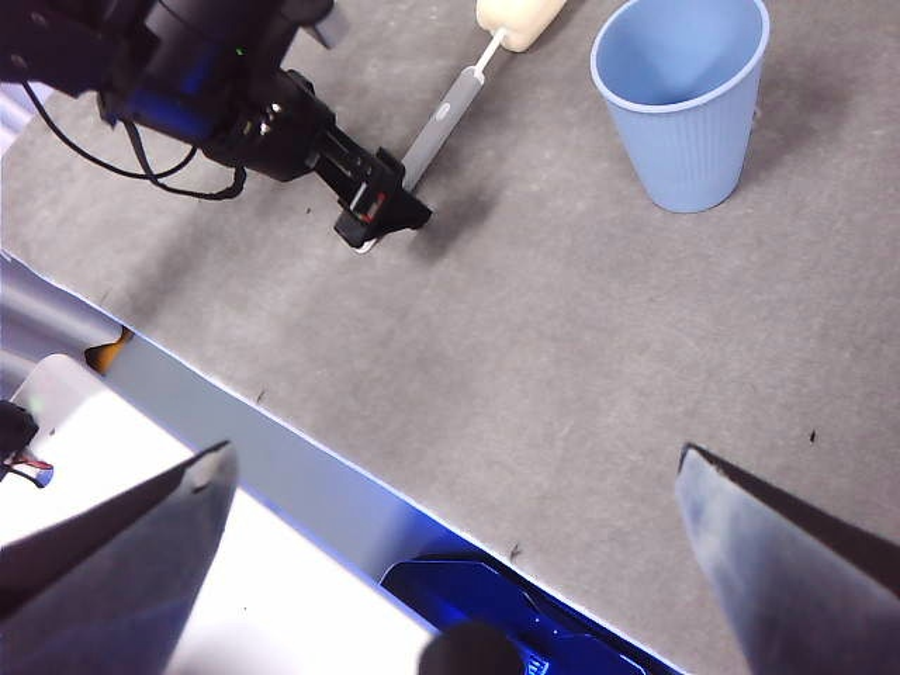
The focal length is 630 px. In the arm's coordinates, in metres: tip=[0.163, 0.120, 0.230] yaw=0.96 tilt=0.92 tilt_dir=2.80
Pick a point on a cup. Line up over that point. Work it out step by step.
Cup: pixel (682, 107)
Spot straight below the gripper: (606, 590)
Error right in the picture ≈ 0.070 m
Error up in the picture ≈ 0.187 m
Picture right, in the arm's axes = (cos(yaw), sin(yaw)) = (cos(0.96), sin(0.96)) = (0.574, 0.819)
Picture up, in the arm's axes = (-sin(yaw), cos(yaw)) = (-0.819, 0.574)
Move = error right × picture right + error up × picture up = 0.070 × (0.574, 0.819) + 0.187 × (-0.819, 0.574) = (-0.113, 0.165) m
Target = tip + move = (0.163, 0.120) + (-0.113, 0.165) = (0.050, 0.285) m
Distance to move = √((-0.113)² + 0.165²) = 0.200 m
Lined up before moving (within 0.02 m)? 0.200 ≥ 0.02, so no
